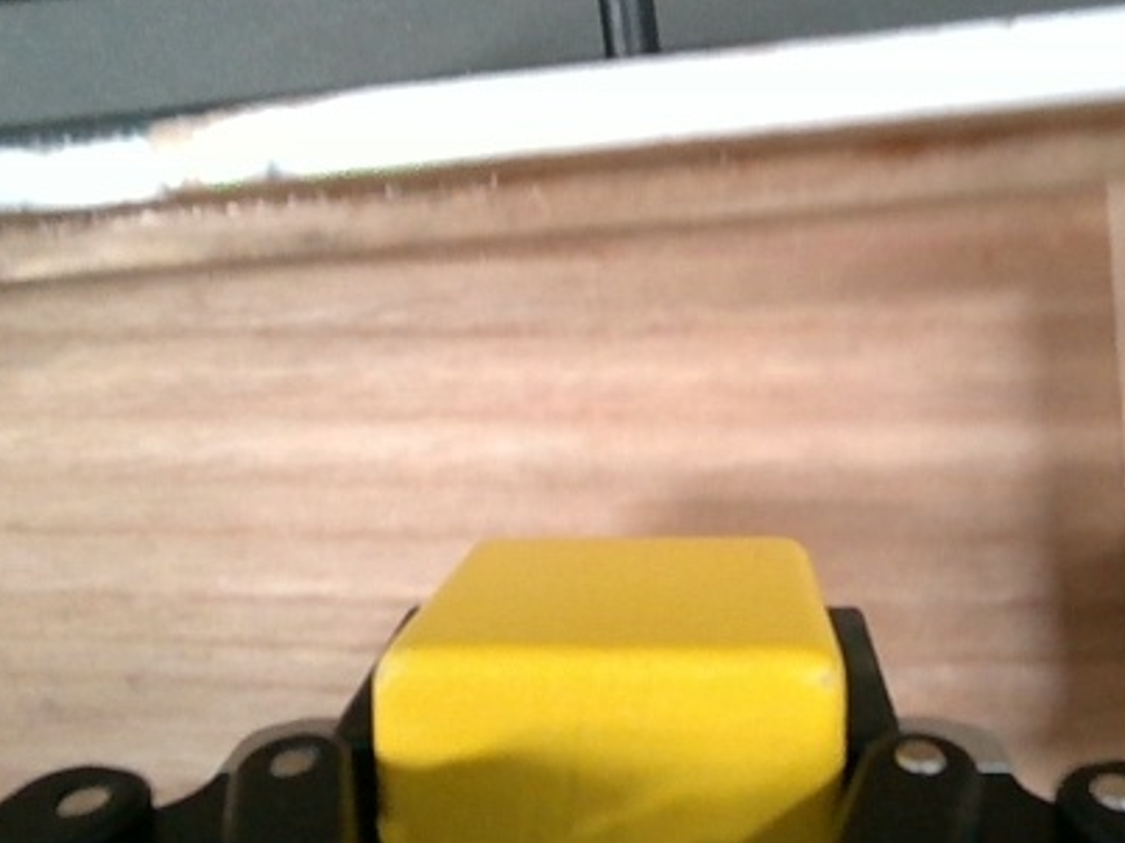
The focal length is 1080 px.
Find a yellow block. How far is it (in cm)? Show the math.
Position in the image: (609, 718)
Endpoints: (378, 750), (841, 750)
Span in pixels = 841 − 378 = 463 px
Physical span ≈ 4.8 cm
Depth = focal length × physical span / span in pixels = 1080 × 4.8 / 463 = 11.2 cm
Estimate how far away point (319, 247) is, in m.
0.187
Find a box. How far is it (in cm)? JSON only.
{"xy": [928, 305], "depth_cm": 18.9}
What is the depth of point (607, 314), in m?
0.192
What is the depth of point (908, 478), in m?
0.191
